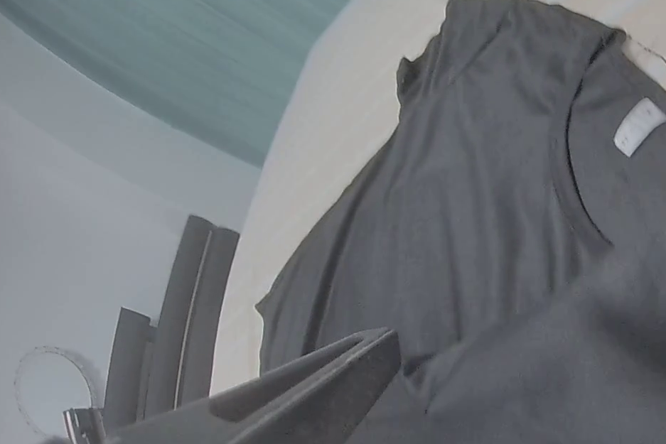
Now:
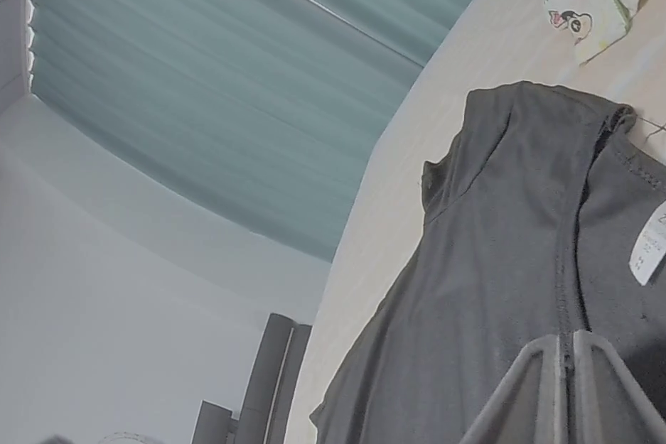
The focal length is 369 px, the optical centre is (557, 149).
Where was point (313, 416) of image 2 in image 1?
[260, 306]
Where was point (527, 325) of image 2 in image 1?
[522, 190]
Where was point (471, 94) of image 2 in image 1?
[453, 0]
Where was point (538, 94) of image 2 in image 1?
[534, 8]
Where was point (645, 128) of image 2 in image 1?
[633, 48]
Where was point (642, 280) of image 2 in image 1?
[627, 152]
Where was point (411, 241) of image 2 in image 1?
[384, 128]
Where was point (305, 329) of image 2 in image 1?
[226, 231]
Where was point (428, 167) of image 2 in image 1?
[405, 63]
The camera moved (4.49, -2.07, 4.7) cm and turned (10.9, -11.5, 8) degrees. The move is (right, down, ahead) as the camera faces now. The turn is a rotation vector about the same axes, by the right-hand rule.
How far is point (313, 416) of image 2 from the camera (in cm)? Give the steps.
In image 1: (260, 306)
Lens distortion: too large to triangulate
Depth by eye ≈ 39.6 cm
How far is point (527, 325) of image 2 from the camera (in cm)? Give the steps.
In image 1: (522, 190)
Lens distortion: too large to triangulate
Depth by eye ≈ 17.8 cm
